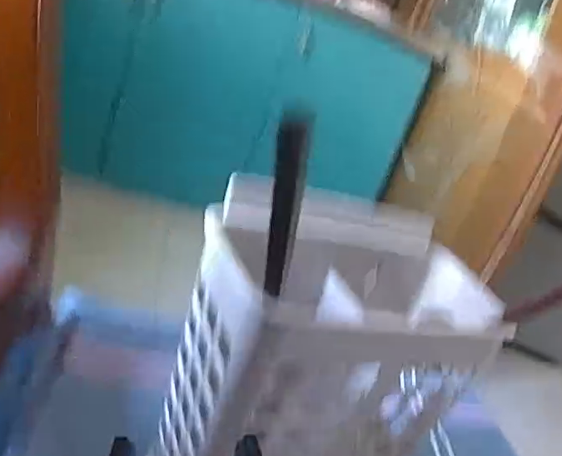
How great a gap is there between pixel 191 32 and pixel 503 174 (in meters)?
0.84

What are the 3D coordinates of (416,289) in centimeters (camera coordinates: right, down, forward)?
(7.3, 3.0, 26.4)

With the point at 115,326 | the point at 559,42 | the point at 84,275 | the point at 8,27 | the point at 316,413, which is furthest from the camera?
the point at 84,275

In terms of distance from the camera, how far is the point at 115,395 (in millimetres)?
288

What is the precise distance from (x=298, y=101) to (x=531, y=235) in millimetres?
817

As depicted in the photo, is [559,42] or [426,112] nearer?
[559,42]

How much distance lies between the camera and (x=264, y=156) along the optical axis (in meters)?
1.48

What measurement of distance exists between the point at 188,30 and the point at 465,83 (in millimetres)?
742

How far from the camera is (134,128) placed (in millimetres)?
1383

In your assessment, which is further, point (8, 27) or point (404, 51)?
point (404, 51)

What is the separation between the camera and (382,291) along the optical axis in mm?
254

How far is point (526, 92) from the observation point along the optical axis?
103.2 centimetres

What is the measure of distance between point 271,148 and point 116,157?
445mm

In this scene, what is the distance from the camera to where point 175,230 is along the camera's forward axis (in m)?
1.46

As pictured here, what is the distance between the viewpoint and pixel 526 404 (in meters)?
1.44

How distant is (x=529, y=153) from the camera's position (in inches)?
38.49

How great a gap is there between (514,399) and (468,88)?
917 millimetres

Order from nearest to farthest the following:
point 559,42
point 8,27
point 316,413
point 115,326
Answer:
point 316,413, point 8,27, point 115,326, point 559,42

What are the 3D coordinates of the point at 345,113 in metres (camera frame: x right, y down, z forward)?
(0.193, -0.333, 1.453)

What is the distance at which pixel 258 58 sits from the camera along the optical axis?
53.13 inches

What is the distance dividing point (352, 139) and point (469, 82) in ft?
1.28

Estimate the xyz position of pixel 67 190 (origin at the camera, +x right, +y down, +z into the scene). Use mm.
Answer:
(-620, -127, 1414)

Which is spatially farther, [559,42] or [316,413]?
[559,42]
